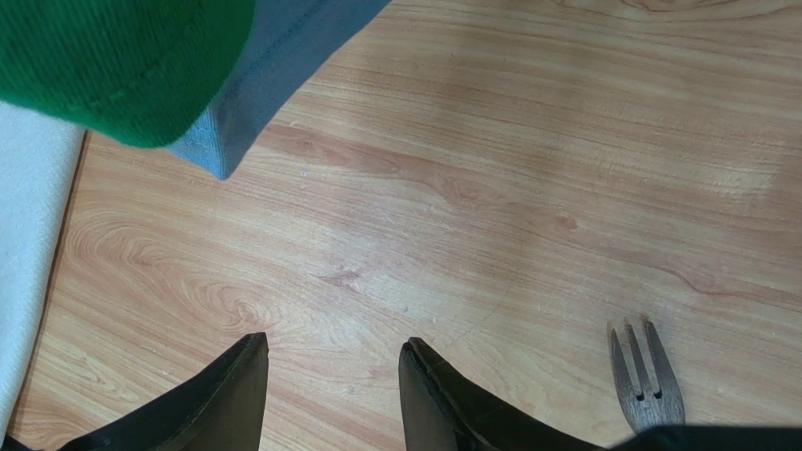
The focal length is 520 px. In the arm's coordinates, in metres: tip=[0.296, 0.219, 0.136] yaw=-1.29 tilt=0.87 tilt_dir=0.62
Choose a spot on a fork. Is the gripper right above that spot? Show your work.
Fork: at (644, 384)
Spot straight below the gripper: (422, 301)
Offset right in the image ≈ 0.099 m
Offset up in the image ≈ -0.034 m
Image right, in the arm's axes = (cos(yaw), sin(yaw)) = (cos(-1.29), sin(-1.29)) = (0.277, -0.961)
Image up, in the arm's axes = (-sin(yaw), cos(yaw)) = (0.961, 0.277)
Move = offset right × image right + offset up × image up = 0.099 × (0.277, -0.961) + (-0.034) × (0.961, 0.277) = (-0.005, -0.105) m
Goal = tip + move = (0.296, 0.219) + (-0.005, -0.105) = (0.291, 0.114) m
Length of the move = √((-0.005)² + (-0.105)²) = 0.105 m
Lined up (within 0.02 m)? 0.105 ≥ 0.02, so no
